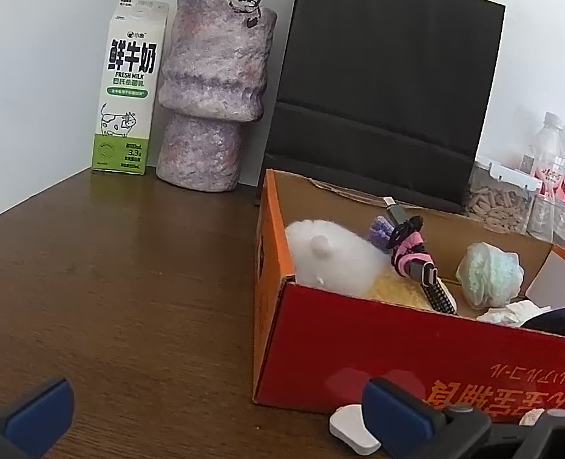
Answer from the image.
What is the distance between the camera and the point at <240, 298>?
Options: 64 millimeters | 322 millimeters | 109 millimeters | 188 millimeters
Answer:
322 millimeters
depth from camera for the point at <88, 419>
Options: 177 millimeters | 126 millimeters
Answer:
177 millimeters
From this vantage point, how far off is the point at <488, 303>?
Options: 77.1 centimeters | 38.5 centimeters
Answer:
38.5 centimeters
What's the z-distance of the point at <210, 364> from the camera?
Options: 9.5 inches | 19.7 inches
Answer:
9.5 inches
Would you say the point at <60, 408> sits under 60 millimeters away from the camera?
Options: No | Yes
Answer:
No
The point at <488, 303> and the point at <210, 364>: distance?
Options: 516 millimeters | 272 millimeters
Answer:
272 millimeters
